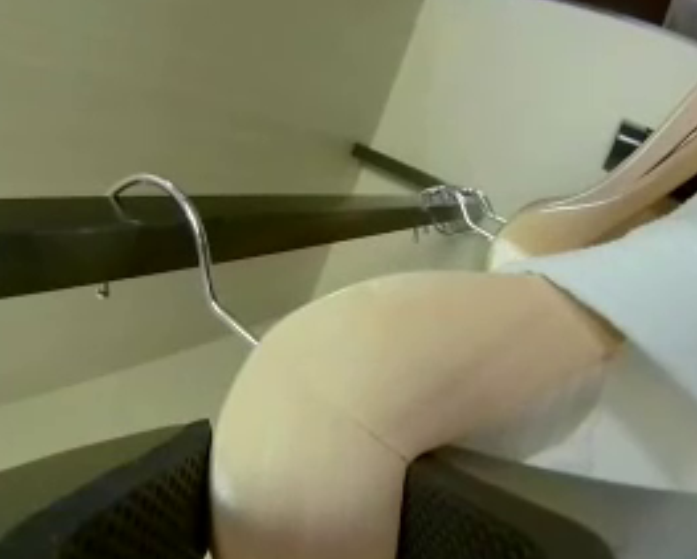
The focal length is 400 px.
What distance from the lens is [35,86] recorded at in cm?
19.1

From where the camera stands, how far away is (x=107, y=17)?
0.20 m

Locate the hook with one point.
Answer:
(200, 237)

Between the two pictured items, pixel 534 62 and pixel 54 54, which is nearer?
pixel 54 54

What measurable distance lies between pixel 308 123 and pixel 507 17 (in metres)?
0.29

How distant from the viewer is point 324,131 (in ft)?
1.52

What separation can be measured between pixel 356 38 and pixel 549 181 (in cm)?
28.3

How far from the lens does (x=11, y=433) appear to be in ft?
0.87

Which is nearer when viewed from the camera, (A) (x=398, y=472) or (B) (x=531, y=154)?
(A) (x=398, y=472)

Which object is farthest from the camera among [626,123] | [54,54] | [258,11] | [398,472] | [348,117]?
[348,117]

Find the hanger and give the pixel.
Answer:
(356, 406)

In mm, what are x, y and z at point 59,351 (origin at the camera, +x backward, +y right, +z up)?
(-315, -264, -73)

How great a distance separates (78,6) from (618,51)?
0.52 metres

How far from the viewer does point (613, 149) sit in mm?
401

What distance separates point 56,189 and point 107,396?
21.6cm

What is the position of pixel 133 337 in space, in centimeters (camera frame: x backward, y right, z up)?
(-38.6, -22.4, -6.6)

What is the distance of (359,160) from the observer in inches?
21.58

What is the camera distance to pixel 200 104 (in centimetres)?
30.5

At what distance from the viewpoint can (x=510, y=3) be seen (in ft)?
1.38
